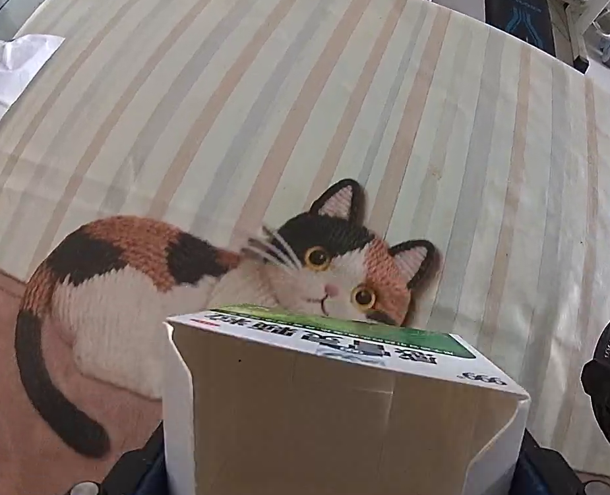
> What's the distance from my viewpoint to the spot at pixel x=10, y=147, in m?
0.319 m
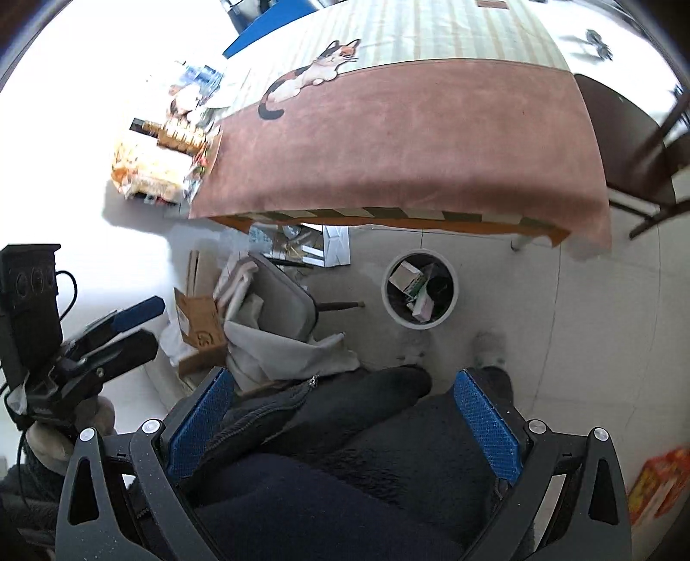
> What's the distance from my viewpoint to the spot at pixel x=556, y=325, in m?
0.784 m
